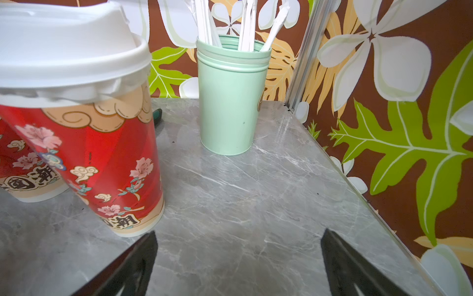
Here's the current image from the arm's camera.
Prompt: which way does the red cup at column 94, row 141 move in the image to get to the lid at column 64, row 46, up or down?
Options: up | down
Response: up

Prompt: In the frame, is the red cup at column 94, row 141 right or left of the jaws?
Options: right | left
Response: left

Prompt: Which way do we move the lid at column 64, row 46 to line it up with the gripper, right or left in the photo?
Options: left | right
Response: right

